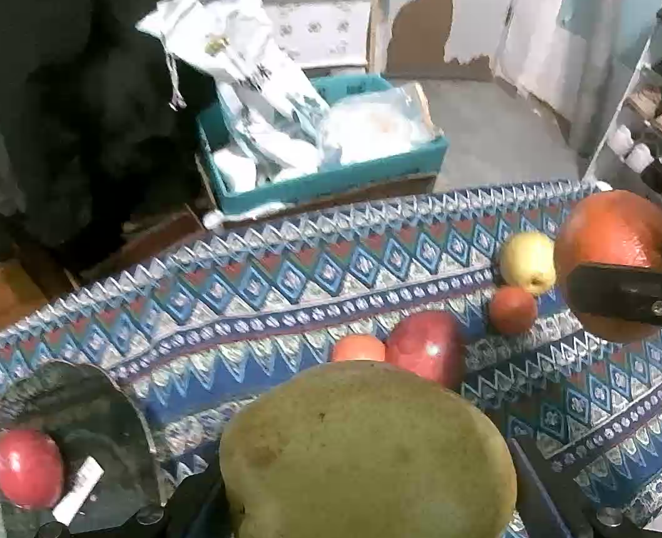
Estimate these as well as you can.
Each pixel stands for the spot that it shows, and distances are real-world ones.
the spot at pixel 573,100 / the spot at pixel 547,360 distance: 1.56 m
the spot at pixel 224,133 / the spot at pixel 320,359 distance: 0.44 m
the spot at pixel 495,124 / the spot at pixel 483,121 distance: 0.05 m
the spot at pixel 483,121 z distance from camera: 1.35 m
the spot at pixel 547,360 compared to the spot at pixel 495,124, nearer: the spot at pixel 547,360
